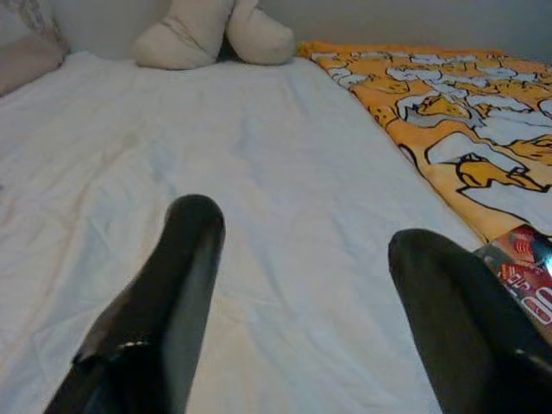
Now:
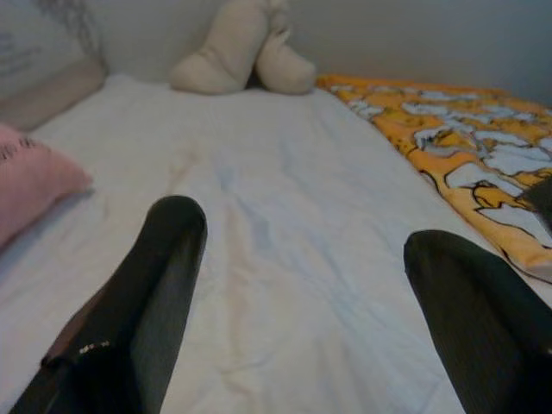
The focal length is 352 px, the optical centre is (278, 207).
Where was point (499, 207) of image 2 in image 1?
[488, 185]
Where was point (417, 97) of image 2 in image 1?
[407, 61]
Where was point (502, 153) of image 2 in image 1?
[497, 120]
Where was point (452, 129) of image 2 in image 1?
[441, 95]
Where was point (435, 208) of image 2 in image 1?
[410, 189]
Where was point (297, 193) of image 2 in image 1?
[248, 178]
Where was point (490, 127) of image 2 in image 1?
[486, 90]
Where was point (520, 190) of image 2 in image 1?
[515, 162]
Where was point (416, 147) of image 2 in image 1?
[397, 117]
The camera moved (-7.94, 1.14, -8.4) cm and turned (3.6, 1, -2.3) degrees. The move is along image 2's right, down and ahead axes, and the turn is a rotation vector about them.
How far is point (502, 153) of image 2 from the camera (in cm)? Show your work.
Match in image 1: (497, 120)
Lens distortion: small
With the camera's turn undone = (497, 120) rotated by (-3.6, -1, 2.3) degrees = (489, 152)
Parallax in x = 489 - 502 = -13 px
Pixels from centre = 489 - 278 = 211 px
Depth = (focal length * move right - pixels from centre * move ahead) / parallax = (352 * (-7.94) - 211 * (-8.4)) / (-13) = (-2794.88 - (-1772.4)) / (-13) = -1022.48 / (-13) = 78.7 cm
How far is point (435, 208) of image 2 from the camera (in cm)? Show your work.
Match in image 1: (410, 189)
Lens distortion: small
With the camera's turn undone = (410, 189) rotated by (-3.6, -1, 2.3) degrees = (403, 216)
Parallax in x = 403 - 435 = -32 px
Pixels from centre = 403 - 278 = 125 px
Depth = (focal length * move right - pixels from centre * move ahead) / parallax = (352 * (-7.94) - 125 * (-8.4)) / (-32) = (-2794.88 - (-1050)) / (-32) = -1744.88 / (-32) = 54.5 cm
